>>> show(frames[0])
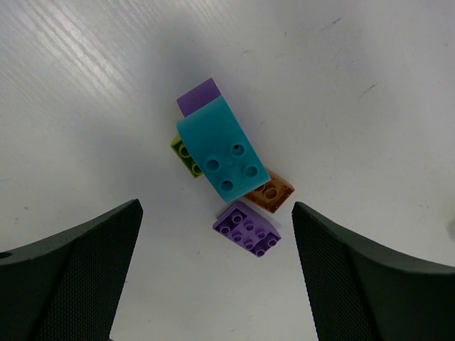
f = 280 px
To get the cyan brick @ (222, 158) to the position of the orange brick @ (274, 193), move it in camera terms 5 centimeters right, 3 centimeters down and 10 centimeters forward.
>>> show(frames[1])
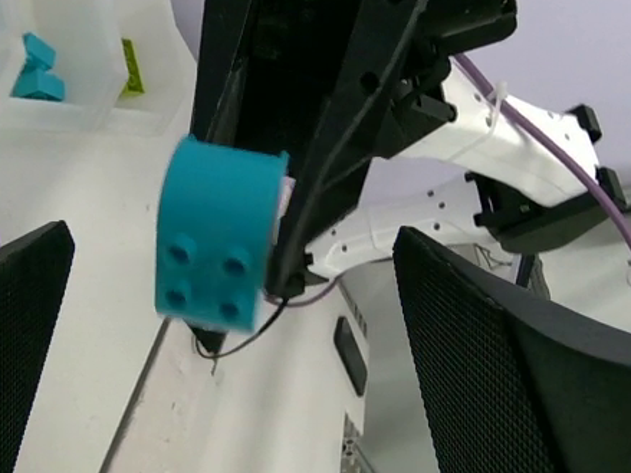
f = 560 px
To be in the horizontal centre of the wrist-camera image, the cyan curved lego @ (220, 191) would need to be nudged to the right.
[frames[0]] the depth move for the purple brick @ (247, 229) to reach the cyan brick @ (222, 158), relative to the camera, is closer
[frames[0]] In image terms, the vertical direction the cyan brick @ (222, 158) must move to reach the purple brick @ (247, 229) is down.
